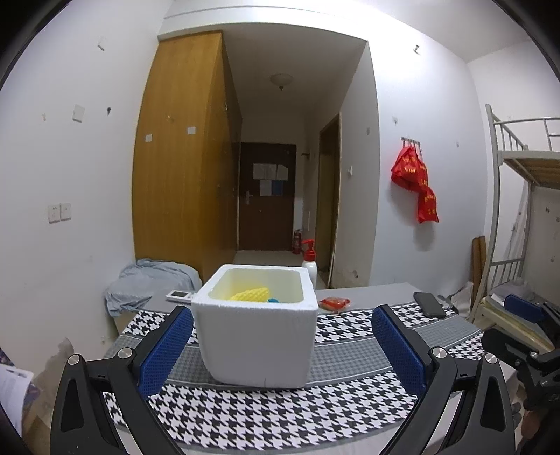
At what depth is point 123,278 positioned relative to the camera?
116.7 centimetres

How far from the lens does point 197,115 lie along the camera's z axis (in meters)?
1.272

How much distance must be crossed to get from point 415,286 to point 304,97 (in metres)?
2.891

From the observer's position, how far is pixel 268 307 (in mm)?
267

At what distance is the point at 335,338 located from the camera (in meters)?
0.444

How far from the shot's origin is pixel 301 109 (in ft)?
10.478

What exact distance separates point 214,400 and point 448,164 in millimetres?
2209

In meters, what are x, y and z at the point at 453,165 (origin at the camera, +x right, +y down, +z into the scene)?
(1.585, -0.721, 1.426)

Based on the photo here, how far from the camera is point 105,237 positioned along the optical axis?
1043mm

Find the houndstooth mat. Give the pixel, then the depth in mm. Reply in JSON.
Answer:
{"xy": [280, 413], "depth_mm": 249}

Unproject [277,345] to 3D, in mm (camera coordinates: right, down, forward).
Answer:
(-6, 141, 274)

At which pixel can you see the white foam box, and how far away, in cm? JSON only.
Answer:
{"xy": [256, 336], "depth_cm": 27.2}

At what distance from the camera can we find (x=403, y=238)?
1509 millimetres

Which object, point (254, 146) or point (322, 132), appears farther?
point (254, 146)

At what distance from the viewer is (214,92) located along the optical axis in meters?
1.368

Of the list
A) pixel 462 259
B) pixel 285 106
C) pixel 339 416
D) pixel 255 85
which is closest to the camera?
pixel 339 416

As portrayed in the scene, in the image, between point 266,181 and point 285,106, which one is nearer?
point 285,106

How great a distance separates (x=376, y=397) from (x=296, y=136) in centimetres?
415.4

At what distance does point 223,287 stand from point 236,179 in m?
3.454
